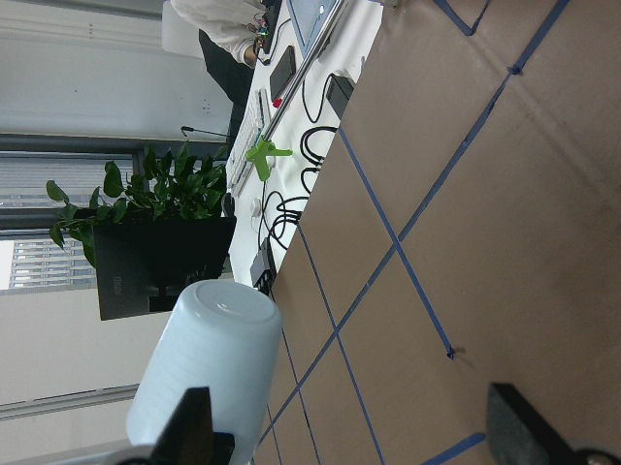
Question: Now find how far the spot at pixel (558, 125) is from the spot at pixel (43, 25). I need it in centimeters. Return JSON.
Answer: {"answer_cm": 366.4}

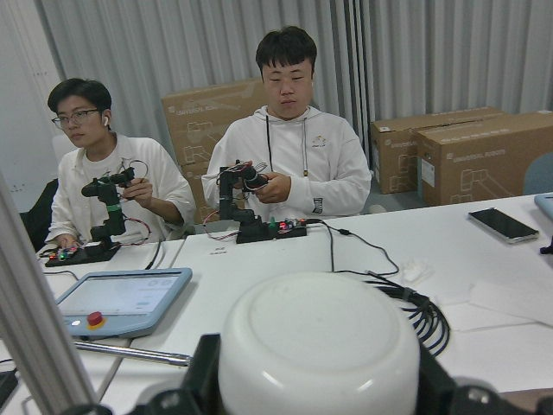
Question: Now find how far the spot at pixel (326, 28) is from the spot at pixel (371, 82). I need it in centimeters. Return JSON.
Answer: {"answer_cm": 52.6}

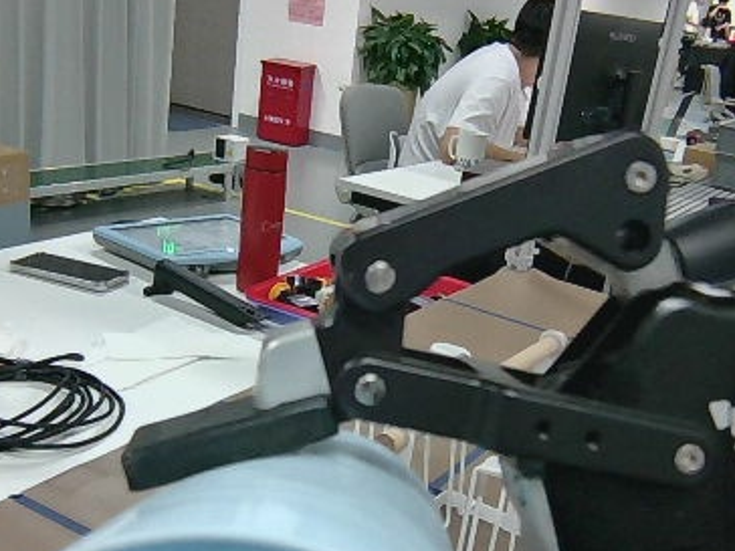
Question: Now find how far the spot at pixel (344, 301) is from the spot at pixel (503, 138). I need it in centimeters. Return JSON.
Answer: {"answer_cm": 264.7}

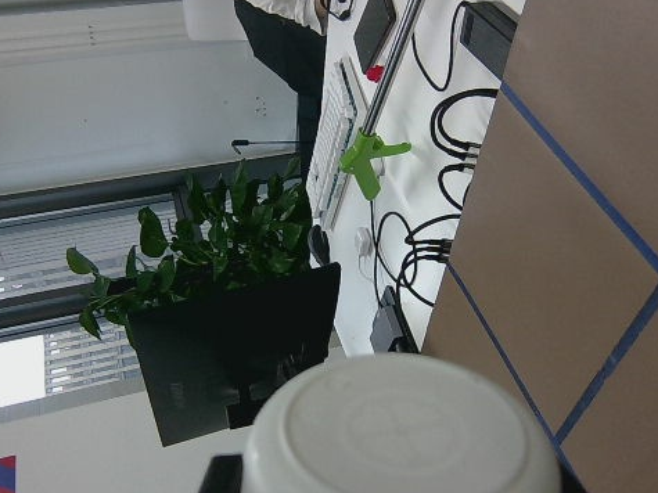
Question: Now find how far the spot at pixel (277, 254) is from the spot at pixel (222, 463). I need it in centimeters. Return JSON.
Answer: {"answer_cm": 278.0}

